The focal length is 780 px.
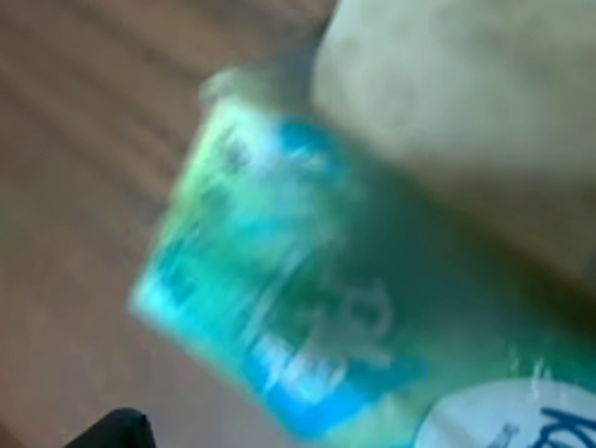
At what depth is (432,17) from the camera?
11.1cm

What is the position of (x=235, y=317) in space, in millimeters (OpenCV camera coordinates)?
(-8, 13, 116)

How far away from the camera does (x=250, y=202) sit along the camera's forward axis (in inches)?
4.58

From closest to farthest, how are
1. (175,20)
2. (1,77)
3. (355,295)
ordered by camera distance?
1. (355,295)
2. (175,20)
3. (1,77)

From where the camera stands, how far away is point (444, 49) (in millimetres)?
112

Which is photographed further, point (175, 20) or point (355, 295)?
point (175, 20)

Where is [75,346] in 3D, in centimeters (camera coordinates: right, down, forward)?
(-5.6, 3.1, 21.4)

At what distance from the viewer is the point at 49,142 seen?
0.182 metres

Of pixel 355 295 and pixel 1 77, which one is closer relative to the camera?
pixel 355 295

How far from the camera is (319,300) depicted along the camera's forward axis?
0.111 m

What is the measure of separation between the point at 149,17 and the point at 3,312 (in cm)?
11.5

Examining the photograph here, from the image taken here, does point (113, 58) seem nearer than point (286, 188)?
No

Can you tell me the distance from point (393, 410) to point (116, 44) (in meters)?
0.091

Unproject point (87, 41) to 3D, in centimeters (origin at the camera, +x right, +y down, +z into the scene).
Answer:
(-4.1, -3.6, 16.0)

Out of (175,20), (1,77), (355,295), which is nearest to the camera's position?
(355,295)

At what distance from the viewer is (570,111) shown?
0.343ft

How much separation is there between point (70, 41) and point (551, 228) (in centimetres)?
10.4

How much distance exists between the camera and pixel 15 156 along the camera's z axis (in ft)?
0.632

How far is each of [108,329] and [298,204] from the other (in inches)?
3.99

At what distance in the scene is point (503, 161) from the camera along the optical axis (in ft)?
0.371

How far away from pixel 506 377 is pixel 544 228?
25mm

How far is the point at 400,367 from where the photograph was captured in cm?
10.7

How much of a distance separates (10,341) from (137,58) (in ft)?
0.368
